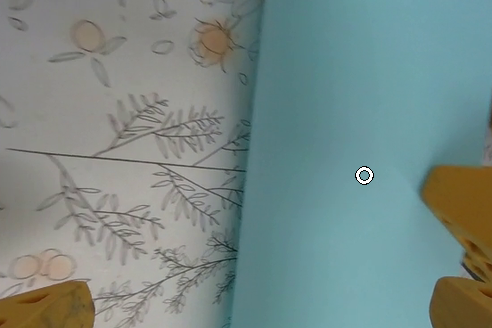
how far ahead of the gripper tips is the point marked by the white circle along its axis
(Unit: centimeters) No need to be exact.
5
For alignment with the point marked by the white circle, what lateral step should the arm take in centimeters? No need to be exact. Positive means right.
+4
